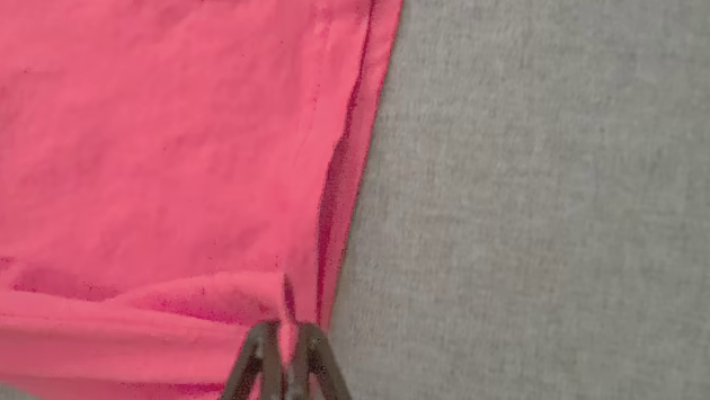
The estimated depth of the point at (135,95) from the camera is 7.2 in.
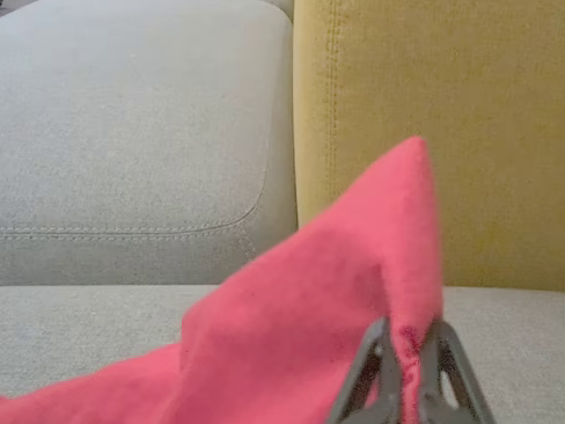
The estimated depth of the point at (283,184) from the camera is 25.5 in.
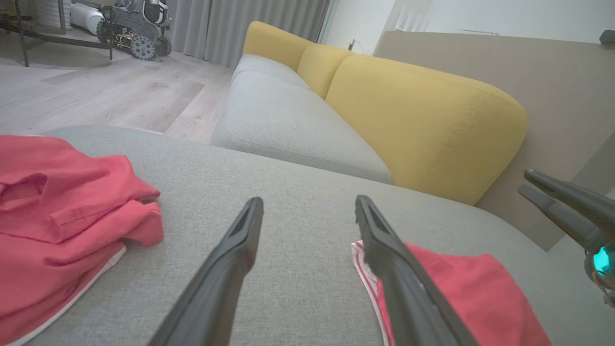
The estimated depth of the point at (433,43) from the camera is 48.2 in.
